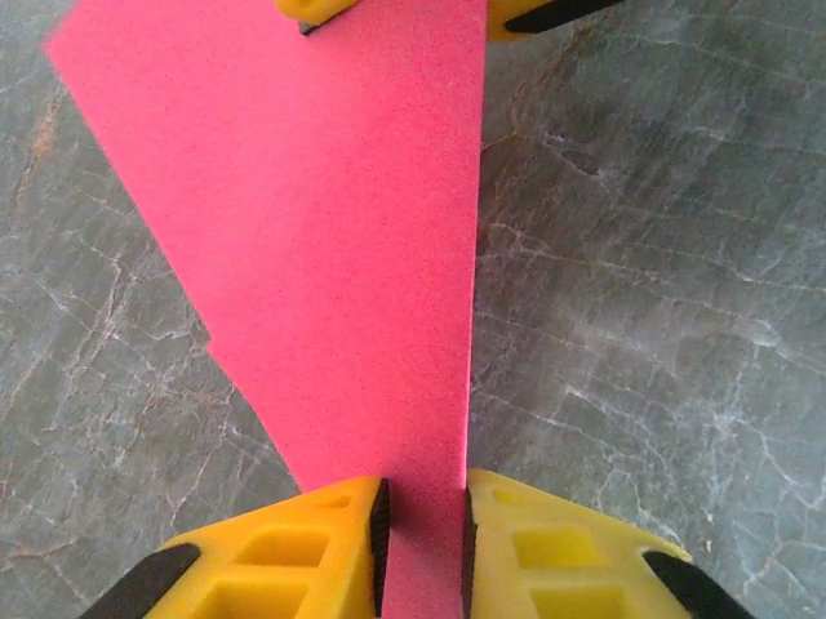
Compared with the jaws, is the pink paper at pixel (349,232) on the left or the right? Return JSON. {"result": "left"}
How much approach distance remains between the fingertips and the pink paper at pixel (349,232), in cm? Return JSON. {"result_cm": 3.4}
